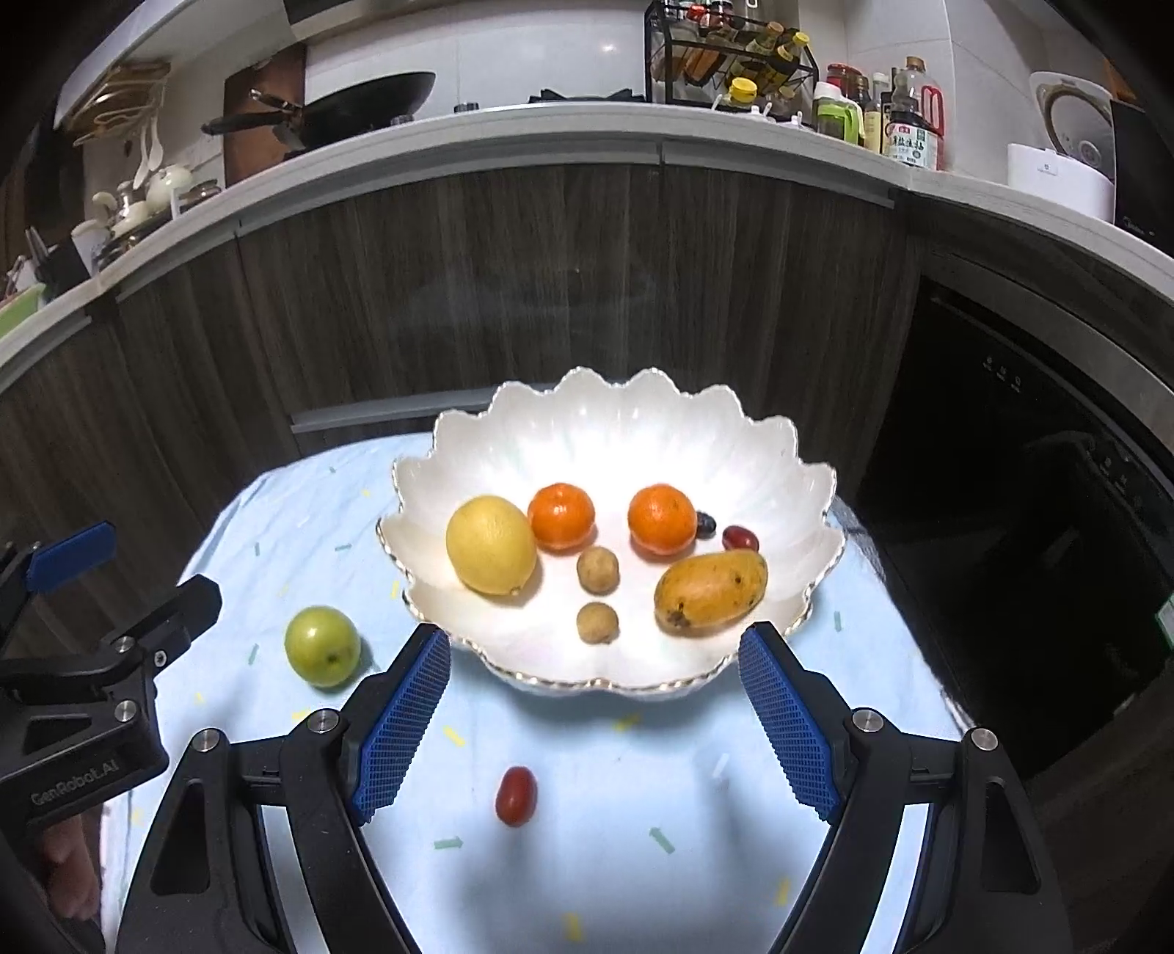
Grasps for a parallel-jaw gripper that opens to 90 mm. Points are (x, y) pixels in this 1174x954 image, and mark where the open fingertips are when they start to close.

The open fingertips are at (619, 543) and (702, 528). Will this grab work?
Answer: Yes

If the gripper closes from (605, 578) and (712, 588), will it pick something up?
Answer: No

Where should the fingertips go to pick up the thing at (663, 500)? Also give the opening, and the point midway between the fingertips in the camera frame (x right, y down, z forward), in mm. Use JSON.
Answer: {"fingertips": [[611, 534], [710, 538]], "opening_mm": 66, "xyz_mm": [45, 20, 300]}

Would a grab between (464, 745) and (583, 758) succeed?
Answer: No

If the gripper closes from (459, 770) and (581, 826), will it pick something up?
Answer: Yes

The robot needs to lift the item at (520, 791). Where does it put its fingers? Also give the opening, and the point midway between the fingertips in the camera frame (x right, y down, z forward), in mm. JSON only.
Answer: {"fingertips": [[480, 790], [557, 804]], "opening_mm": 39, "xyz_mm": [-36, 141, 185]}

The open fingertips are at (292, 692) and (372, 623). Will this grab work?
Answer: Yes

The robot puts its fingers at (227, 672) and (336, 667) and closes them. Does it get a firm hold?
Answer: No

